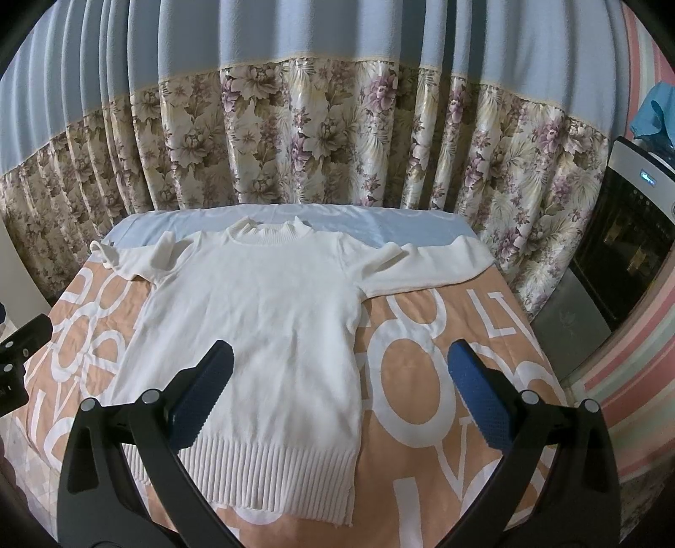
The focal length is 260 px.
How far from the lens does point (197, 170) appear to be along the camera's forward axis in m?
0.750

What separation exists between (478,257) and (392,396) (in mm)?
377

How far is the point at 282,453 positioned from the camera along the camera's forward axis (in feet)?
0.769

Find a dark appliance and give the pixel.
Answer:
[625,236]

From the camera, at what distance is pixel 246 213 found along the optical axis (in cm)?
62.6

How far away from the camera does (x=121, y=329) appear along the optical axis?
0.335m

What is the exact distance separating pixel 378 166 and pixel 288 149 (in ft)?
0.940

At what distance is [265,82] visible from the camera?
2.033 feet

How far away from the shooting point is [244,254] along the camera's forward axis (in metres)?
0.496

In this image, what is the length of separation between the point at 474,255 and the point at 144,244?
0.785 metres

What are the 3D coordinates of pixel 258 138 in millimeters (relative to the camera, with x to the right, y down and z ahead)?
(-252, -419, 729)

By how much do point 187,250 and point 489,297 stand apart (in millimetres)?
620

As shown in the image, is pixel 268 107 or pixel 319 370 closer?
pixel 319 370

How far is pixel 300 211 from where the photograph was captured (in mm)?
633

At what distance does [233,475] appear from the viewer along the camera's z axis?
204 mm

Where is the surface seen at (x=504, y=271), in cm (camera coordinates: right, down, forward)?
(57.1, 0.5, 75.6)

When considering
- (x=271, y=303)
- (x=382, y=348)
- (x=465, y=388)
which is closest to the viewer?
(x=465, y=388)

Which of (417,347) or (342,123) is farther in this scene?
(342,123)
